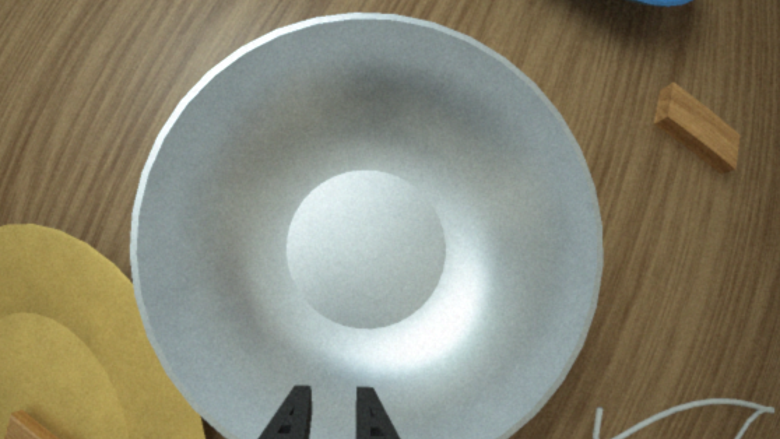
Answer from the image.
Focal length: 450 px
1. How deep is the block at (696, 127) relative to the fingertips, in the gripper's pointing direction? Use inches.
5.7
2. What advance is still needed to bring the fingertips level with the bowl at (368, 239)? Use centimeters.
11.5
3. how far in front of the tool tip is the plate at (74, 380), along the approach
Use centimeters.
7.5
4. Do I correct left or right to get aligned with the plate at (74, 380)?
left
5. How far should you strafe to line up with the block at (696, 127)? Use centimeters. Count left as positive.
-20.8
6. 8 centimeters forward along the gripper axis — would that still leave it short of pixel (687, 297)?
yes
